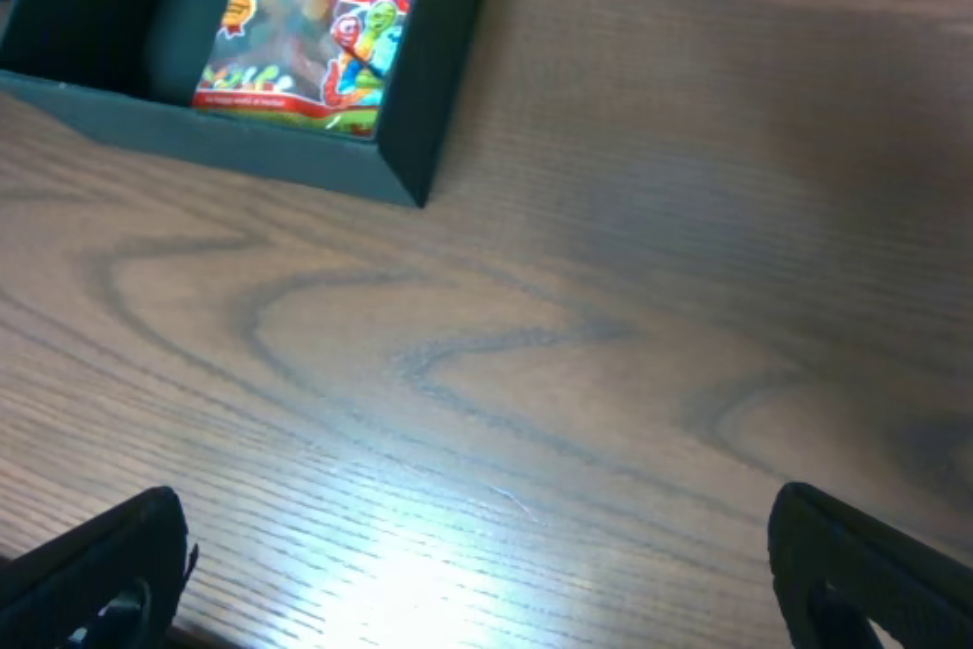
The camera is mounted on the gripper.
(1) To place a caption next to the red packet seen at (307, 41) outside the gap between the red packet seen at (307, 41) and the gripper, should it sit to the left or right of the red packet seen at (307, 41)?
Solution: left
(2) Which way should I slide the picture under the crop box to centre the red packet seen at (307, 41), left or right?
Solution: right
